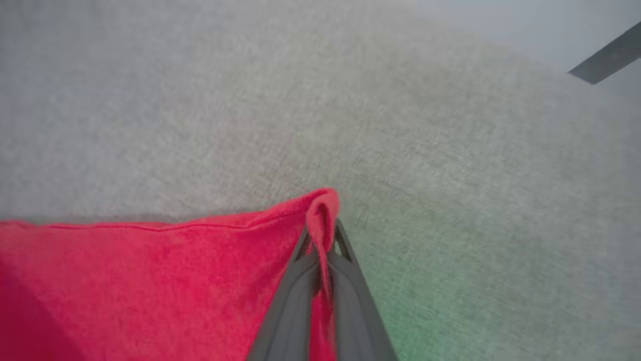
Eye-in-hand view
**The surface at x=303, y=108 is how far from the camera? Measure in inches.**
5.6

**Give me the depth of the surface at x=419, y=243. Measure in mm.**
126

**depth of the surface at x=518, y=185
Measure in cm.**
13.5

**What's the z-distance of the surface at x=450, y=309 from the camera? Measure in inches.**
4.7

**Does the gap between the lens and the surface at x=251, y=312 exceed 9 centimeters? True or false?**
true

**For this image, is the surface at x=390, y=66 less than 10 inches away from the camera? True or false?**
true

